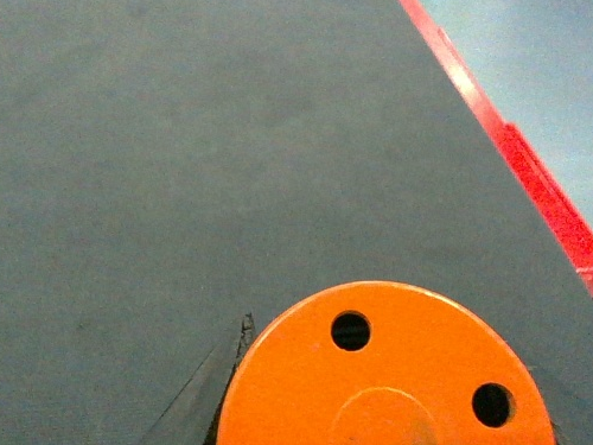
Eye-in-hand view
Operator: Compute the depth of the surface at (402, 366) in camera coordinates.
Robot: 6.7 centimetres
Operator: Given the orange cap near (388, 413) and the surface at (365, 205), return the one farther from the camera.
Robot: the surface at (365, 205)
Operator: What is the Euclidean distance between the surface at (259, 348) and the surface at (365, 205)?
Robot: 34.1 centimetres
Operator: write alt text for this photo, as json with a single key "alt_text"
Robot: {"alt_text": "a rounded orange part with dark holes at the bottom edge, over a dark grey surface with a red strip along the right side"}
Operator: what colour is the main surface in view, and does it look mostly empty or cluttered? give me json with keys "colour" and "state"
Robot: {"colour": "dark grey", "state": "mostly empty"}
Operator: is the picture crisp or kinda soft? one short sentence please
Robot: it's a bit soft and grainy, without much fine detail.
